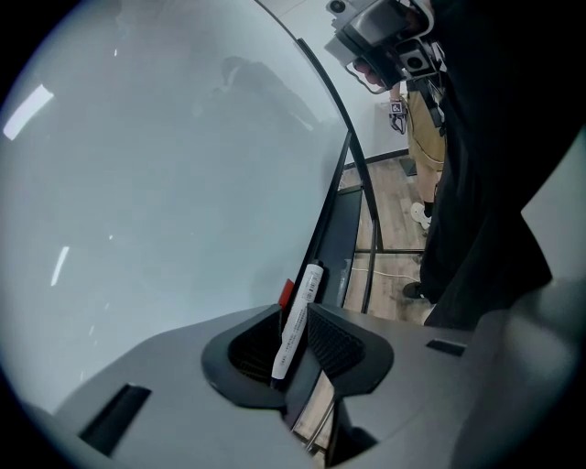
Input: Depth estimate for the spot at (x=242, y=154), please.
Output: 0.097 m.
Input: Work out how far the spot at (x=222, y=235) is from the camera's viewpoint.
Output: 0.084 m.
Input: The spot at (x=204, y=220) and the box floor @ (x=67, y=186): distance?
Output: I can't spot any box floor.
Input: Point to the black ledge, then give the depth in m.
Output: (x=331, y=229), 0.163 m
